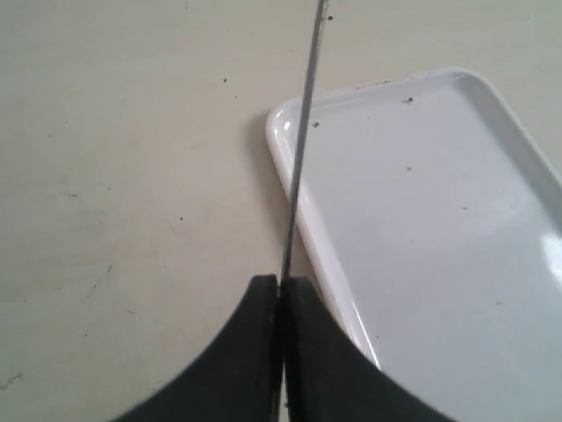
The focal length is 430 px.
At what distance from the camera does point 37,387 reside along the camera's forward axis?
230 mm

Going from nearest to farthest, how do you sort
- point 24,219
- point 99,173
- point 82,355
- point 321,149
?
1. point 82,355
2. point 24,219
3. point 99,173
4. point 321,149

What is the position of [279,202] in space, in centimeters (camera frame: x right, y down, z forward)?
(0.0, 0.8, 29.9)

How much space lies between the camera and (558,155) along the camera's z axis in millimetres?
339

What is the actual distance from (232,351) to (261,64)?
1.045ft

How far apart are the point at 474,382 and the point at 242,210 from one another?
0.172m

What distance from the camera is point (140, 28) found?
0.376 meters

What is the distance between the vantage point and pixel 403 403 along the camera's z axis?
0.063 metres

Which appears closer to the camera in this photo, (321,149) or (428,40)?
(321,149)

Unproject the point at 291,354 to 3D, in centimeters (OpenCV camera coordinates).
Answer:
(0.2, 3.4, 9.2)

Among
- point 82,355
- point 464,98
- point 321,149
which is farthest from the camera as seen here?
point 464,98

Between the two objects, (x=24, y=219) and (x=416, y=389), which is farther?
(x=24, y=219)

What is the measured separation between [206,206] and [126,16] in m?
0.204

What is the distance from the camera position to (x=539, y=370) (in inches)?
10.00

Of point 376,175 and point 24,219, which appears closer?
point 24,219

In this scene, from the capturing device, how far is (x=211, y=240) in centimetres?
28.1

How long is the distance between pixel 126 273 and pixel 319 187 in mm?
138

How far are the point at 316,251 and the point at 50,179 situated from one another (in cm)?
18.5

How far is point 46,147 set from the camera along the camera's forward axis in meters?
0.307

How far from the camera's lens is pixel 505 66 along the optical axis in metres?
0.388

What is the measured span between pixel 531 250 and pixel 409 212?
0.083 metres

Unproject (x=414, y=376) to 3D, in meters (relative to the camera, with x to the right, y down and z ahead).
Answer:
(0.076, 0.105, 0.246)

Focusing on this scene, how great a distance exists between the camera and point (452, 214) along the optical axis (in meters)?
0.303
